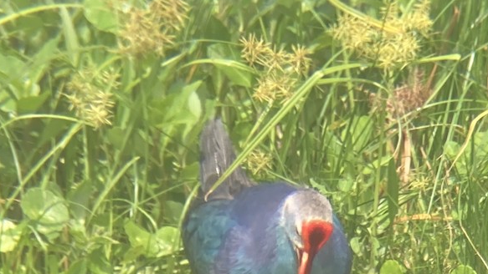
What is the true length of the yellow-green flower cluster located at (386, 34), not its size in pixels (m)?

0.10m

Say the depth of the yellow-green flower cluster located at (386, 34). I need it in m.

1.72m

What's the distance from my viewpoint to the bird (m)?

1.96m

